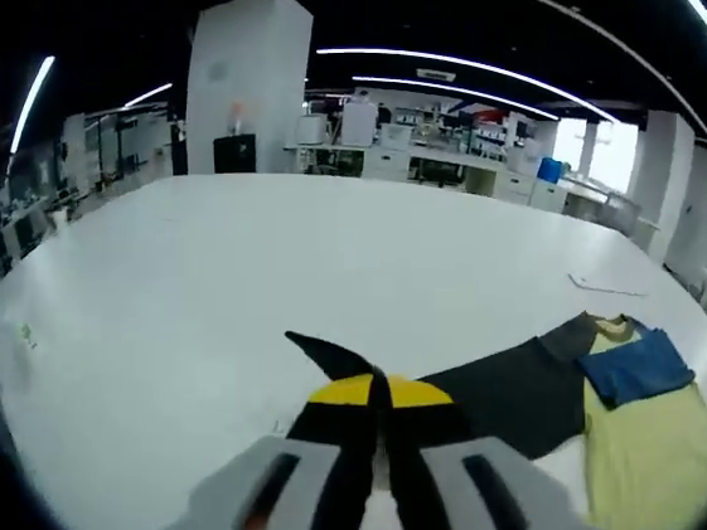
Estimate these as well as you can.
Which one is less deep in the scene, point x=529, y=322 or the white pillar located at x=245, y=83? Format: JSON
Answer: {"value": "point x=529, y=322"}
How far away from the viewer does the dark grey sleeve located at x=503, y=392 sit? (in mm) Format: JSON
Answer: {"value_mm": 217}
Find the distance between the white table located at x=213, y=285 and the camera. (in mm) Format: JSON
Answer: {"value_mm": 365}
